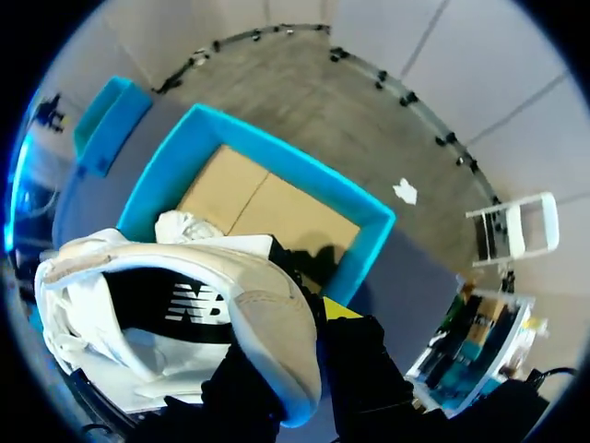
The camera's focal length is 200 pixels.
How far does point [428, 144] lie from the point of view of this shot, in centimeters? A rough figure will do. 129
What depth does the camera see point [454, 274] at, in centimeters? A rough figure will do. 37
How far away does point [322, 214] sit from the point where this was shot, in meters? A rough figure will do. 0.37
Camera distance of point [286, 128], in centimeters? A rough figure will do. 124
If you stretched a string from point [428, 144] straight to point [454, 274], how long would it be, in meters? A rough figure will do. 1.37
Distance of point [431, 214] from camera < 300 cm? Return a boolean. True
